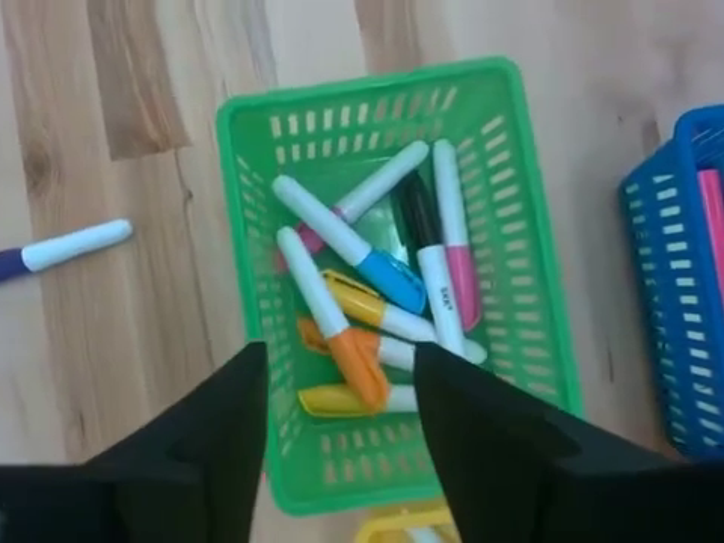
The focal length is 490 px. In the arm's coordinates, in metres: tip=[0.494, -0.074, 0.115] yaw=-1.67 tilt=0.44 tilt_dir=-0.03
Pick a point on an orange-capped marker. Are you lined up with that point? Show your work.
Orange-capped marker: at (364, 376)
Going straight down, the gripper lands at: (326, 335)
Offset right in the image ~ 0.017 m
Offset up in the image ~ -0.017 m
Image right, in the arm's axes = (cos(yaw), sin(yaw)) = (cos(-1.67), sin(-1.67)) = (-0.099, -0.995)
Image up, in the arm's axes = (-sin(yaw), cos(yaw)) = (0.995, -0.099)
Move = offset right * image right + offset up * image up = 0.017 * (-0.099, -0.995) + (-0.017) * (0.995, -0.099) = (-0.019, -0.015) m
Goal = tip + move = (0.494, -0.074) + (-0.019, -0.015) = (0.475, -0.089) m
Distance to move = sqrt((-0.019)**2 + (-0.015)**2) = 0.024 m
Lined up (within 0.02 m)? 0.024 >= 0.02, so no
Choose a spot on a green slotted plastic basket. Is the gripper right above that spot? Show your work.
Green slotted plastic basket: at (317, 133)
Going straight down, the gripper lands at: (326, 335)
Offset right in the image ~ -0.004 m
Offset up in the image ~ 0.085 m
Image right, in the arm's axes = (cos(yaw), sin(yaw)) = (cos(-1.67), sin(-1.67)) = (-0.099, -0.995)
Image up, in the arm's axes = (-sin(yaw), cos(yaw)) = (0.995, -0.099)
Move = offset right * image right + offset up * image up = -0.004 * (-0.099, -0.995) + 0.085 * (0.995, -0.099) = (0.085, -0.004) m
Goal = tip + move = (0.494, -0.074) + (0.085, -0.004) = (0.579, -0.078) m
Distance to move = sqrt(0.085**2 + (-0.004)**2) = 0.085 m
Lined up (within 0.02 m)? 0.085 >= 0.02, so no
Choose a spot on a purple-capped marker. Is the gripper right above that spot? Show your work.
Purple-capped marker: at (6, 264)
Going straight down, the gripper lands at: (326, 335)
Offset right in the image ~ -0.151 m
Offset up in the image ~ 0.031 m
Image right, in the arm's axes = (cos(yaw), sin(yaw)) = (cos(-1.67), sin(-1.67)) = (-0.099, -0.995)
Image up, in the arm's axes = (-sin(yaw), cos(yaw)) = (0.995, -0.099)
Move = offset right * image right + offset up * image up = -0.151 * (-0.099, -0.995) + 0.031 * (0.995, -0.099) = (0.046, 0.147) m
Goal = tip + move = (0.494, -0.074) + (0.046, 0.147) = (0.540, 0.073) m
Distance to move = sqrt(0.046**2 + 0.147**2) = 0.154 m
Lined up (within 0.02 m)? 0.154 >= 0.02, so no
